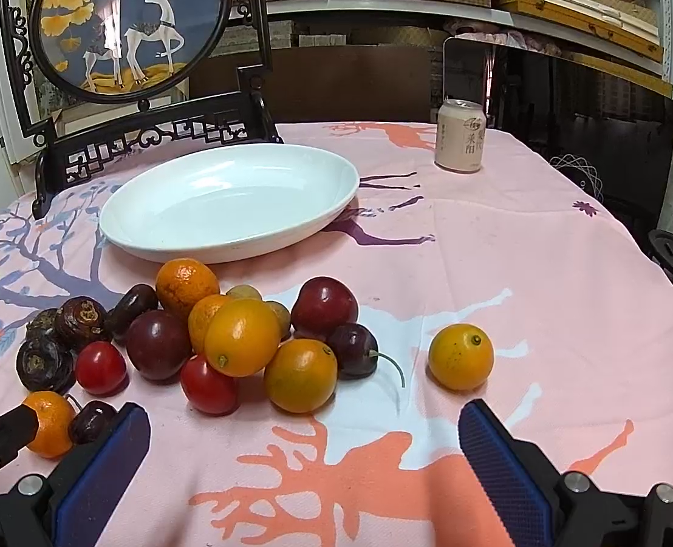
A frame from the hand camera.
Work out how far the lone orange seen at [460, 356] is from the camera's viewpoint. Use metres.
Somewhere near 0.176 metres.
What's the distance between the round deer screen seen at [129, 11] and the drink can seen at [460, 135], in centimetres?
Approximately 49.5 centimetres.
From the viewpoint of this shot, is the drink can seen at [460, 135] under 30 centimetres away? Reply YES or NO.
NO
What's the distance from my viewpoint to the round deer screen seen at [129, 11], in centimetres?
The depth is 37.8 centimetres.
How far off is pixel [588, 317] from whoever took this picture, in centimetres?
23.0 centimetres or so.
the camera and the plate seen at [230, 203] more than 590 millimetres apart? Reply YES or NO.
NO
